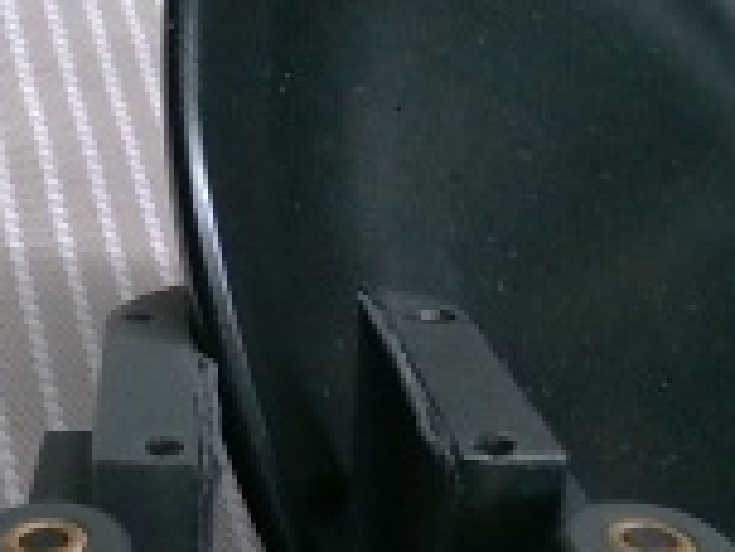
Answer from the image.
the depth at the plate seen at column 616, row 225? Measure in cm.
20.0
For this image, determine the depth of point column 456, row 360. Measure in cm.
9.3
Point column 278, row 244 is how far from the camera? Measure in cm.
12.3
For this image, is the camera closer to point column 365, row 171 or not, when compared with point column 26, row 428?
yes
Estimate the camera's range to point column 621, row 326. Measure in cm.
19.1
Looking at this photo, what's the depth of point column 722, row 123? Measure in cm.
22.5
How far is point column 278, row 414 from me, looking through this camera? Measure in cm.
9.6
